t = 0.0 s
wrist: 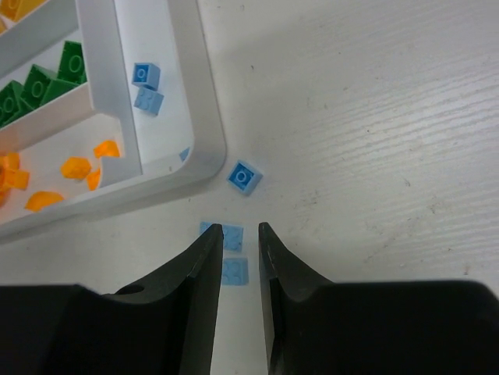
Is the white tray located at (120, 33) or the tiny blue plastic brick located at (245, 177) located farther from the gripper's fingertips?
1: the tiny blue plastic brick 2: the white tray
2
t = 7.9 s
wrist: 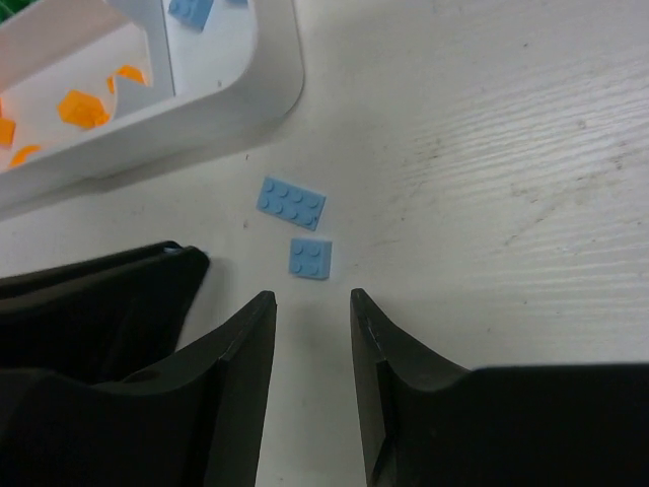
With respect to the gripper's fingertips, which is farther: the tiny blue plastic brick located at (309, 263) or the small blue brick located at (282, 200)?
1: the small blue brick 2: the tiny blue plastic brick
1
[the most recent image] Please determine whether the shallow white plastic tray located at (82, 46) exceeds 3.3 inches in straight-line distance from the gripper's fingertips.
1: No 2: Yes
2
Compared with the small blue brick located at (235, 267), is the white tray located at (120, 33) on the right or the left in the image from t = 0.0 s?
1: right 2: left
2
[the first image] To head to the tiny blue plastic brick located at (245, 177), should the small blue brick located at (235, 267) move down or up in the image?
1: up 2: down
1
